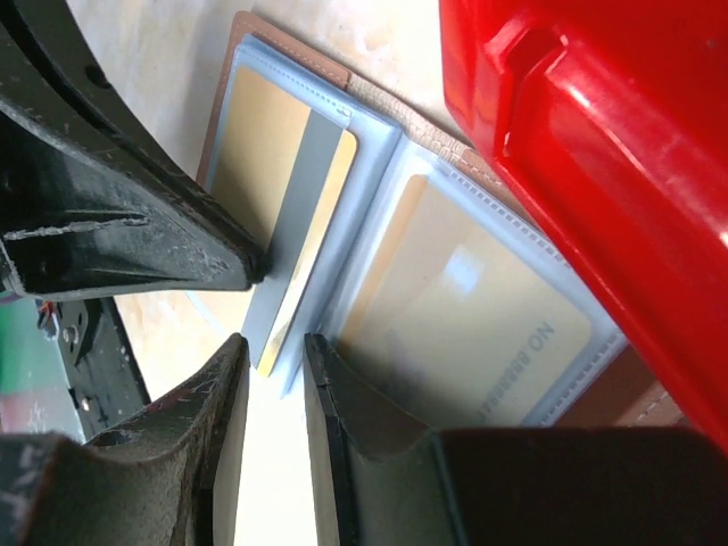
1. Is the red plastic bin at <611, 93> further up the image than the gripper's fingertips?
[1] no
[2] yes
2
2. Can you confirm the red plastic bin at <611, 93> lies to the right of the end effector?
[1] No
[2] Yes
2
